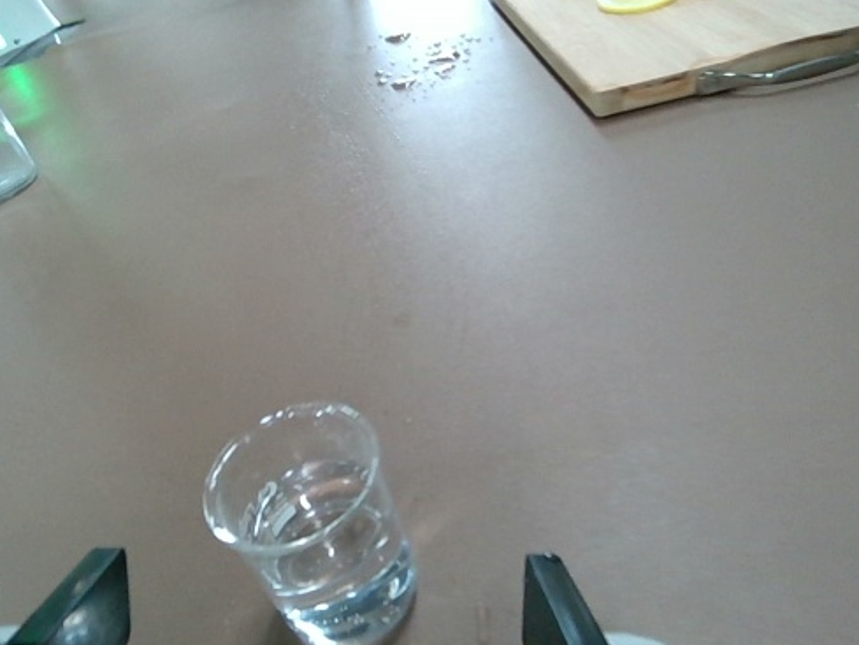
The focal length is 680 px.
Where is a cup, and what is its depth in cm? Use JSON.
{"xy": [295, 491], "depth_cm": 21.3}
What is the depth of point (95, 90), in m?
0.756
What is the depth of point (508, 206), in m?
0.366
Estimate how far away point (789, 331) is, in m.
0.253
